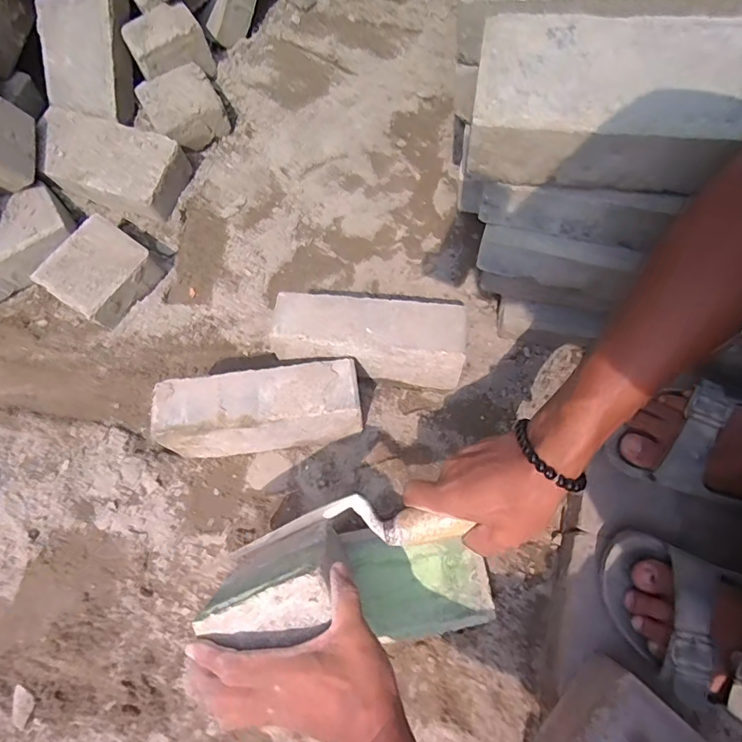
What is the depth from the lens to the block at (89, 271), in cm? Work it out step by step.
Opposite edges: (62, 242), (135, 304)
Real size across the line of sight: about 12.9 cm
Size in pixels = sqrt((135 - 62)^2 + (304 - 242)^2) = 96 px
Focal length: about 480 px
Distance from the camera = focal length * real size / size in pixels = 480 * 12.9 / 96 = 64.5 cm
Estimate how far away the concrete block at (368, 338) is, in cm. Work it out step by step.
Opposite edges: (269, 331), (465, 350)
Real size across the line of sight: about 22.7 cm
Size in pixels = sqrt((465 - 269)^2 + (350 - 331)^2) = 197 px
Distance from the camera = focal length * real size / size in pixels = 480 * 22.7 / 197 = 55.3 cm
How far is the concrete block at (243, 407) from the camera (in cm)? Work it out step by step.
Opposite edges: (149, 426), (360, 399)
Real size across the line of sight: about 24.1 cm
Size in pixels = sqrt((360 - 149)^2 + (426 - 399)^2) = 213 px
Distance from the camera = focal length * real size / size in pixels = 480 * 24.1 / 213 = 54.3 cm
